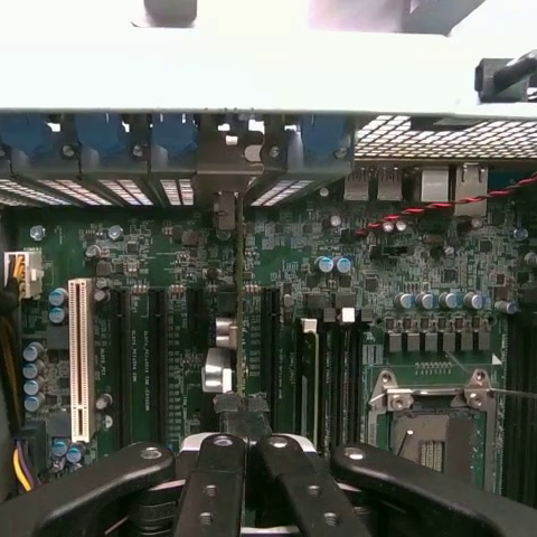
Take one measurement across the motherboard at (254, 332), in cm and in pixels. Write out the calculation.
Actual span ≈ 28.7 cm
Endpoints: (22, 332), (530, 332)
Span in pixels = 530 − 22 = 508 px
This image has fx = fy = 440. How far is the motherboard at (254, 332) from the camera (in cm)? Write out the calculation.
Distance = focal length × actual span ÷ span in pixels = 440 × 28.7 ÷ 508 = 24.9 cm
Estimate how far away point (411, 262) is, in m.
0.248
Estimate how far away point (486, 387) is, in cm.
25.3
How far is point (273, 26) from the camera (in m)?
0.253
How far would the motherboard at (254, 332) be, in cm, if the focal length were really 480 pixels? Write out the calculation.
Distance = focal length × actual span ÷ span in pixels = 480 × 28.7 ÷ 508 = 27.1 cm
